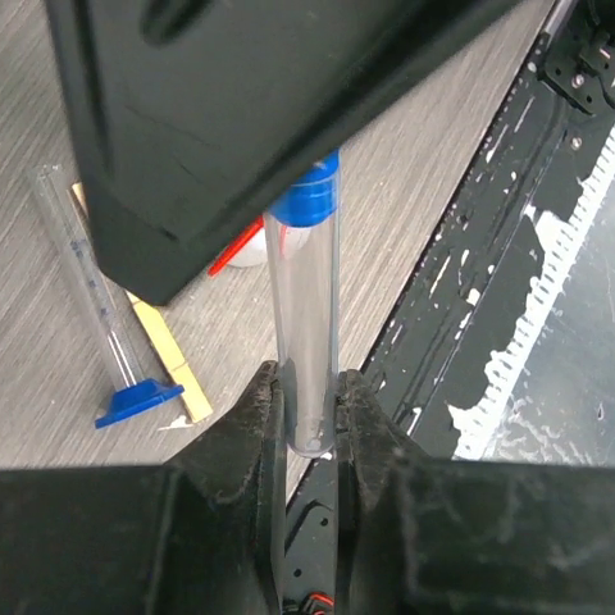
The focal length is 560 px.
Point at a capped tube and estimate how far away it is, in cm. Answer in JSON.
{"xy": [305, 319], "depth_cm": 10.2}
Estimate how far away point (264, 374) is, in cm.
13.6
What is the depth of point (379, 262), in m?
0.437
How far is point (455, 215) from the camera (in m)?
0.460
